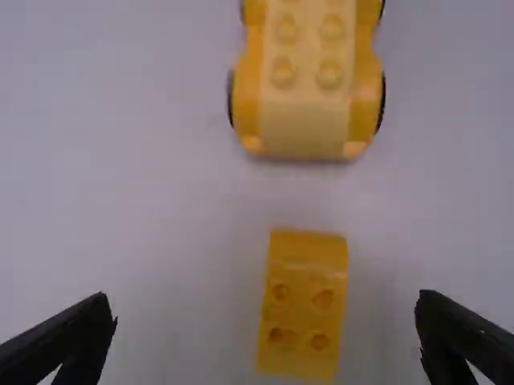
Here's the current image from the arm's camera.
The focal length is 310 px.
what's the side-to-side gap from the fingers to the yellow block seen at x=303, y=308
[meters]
Right by 0.014 meters
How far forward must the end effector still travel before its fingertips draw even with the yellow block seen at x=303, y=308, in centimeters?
About 1.7 centimeters
